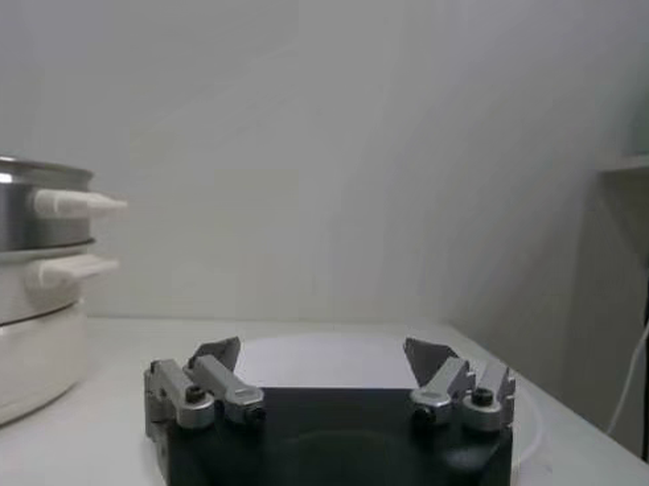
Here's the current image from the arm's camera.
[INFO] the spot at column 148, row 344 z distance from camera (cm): 58.2
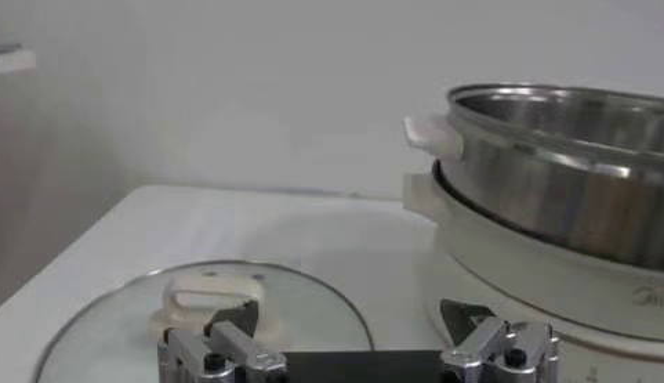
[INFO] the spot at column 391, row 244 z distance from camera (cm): 61.4
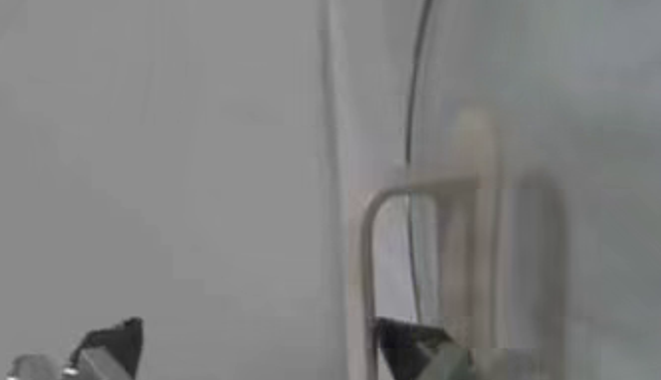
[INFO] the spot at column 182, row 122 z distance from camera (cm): 56.9
